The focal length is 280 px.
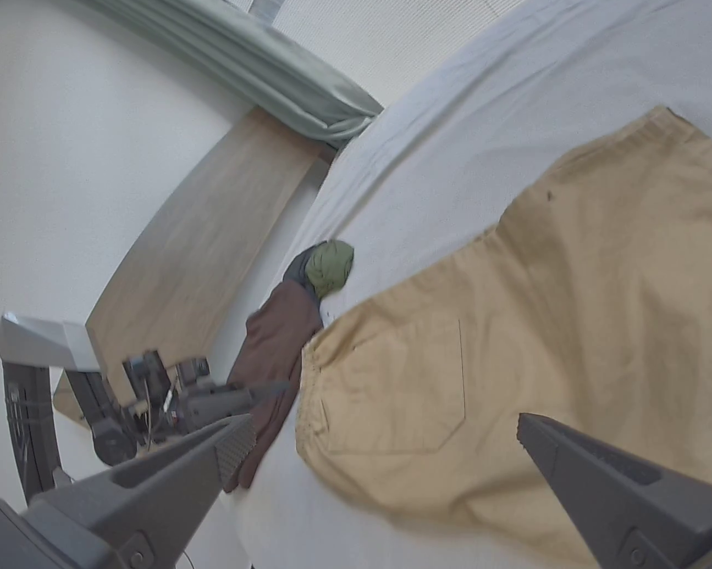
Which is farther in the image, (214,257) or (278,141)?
(278,141)

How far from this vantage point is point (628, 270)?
0.136 meters

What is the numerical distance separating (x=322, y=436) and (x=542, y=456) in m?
0.233

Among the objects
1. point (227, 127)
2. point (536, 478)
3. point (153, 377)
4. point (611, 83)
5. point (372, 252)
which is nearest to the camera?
point (536, 478)

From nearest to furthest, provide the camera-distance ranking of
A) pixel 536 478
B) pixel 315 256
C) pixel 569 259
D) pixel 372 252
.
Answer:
pixel 536 478 < pixel 569 259 < pixel 372 252 < pixel 315 256

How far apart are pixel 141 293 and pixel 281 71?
1.036 meters

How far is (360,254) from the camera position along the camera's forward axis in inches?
19.98

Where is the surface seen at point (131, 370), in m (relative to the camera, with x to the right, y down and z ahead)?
(-0.296, 0.112, 0.314)

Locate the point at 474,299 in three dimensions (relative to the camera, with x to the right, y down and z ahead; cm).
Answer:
(10.1, 1.3, 23.1)

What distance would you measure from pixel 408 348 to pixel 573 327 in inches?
5.80

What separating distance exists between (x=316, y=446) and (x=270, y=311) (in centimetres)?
36.7

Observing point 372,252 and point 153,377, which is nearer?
point 153,377

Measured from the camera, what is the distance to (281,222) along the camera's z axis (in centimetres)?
120.8

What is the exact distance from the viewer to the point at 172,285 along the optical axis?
2.837 feet

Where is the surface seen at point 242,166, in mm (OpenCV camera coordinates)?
(-480, -485, 1096)

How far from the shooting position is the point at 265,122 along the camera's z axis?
1.200 m

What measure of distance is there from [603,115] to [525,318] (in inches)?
8.98

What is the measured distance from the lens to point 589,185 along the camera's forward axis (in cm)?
15.9

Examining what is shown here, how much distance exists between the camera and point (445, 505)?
142 mm

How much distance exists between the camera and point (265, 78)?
105.6cm

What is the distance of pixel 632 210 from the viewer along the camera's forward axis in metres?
0.145

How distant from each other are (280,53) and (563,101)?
46.96 inches

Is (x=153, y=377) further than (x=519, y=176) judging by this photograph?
Yes
